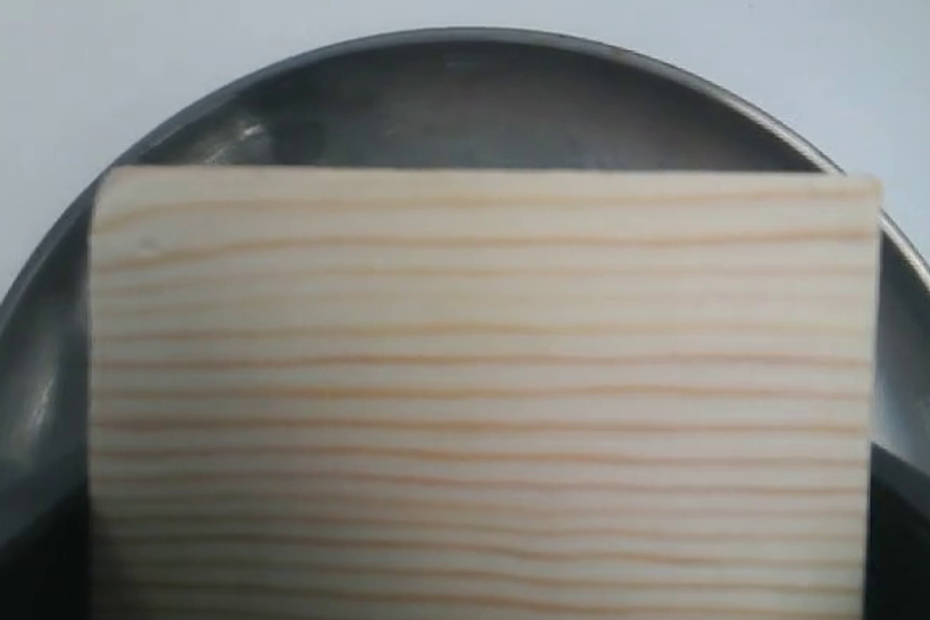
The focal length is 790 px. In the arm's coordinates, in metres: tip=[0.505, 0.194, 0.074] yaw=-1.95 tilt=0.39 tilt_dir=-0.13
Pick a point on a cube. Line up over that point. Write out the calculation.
Cube: pixel (480, 422)
Going straight down, the gripper lands at: (481, 498)
Error right in the image ≈ 0.002 m
Error up in the image ≈ 0.019 m
Image right, in the arm's axes = (cos(yaw), sin(yaw)) = (cos(-1.95), sin(-1.95)) = (-0.370, -0.929)
Image up, in the arm's axes = (-sin(yaw), cos(yaw)) = (0.929, -0.370)
Move = error right * image right + error up * image up = 0.002 * (-0.370, -0.929) + 0.019 * (0.929, -0.370) = (0.017, -0.009) m
New position = tip + move = (0.505, 0.194) + (0.017, -0.009) = (0.522, 0.185) m
Length of the move = sqrt(0.017^2 + (-0.009)^2) = 0.019 m
Already lined up (within 0.02 m)? 0.019 < 0.02, so yes
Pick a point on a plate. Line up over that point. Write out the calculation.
Plate: pixel (439, 87)
Going straight down, the gripper lands at: (481, 498)
Error right in the image ≈ -0.018 m
Error up in the image ≈ 0.083 m
Image right, in the arm's axes = (cos(yaw), sin(yaw)) = (cos(-1.95), sin(-1.95)) = (-0.370, -0.929)
Image up, in the arm's axes = (-sin(yaw), cos(yaw)) = (0.929, -0.370)
Move = error right * image right + error up * image up = -0.018 * (-0.370, -0.929) + 0.083 * (0.929, -0.370) = (0.084, -0.014) m
New position = tip + move = (0.505, 0.194) + (0.084, -0.014) = (0.589, 0.180) m
Length of the move = sqrt(0.084^2 + (-0.014)^2) = 0.085 m
Already lined up (within 0.02 m)? 0.085 >= 0.02, so no
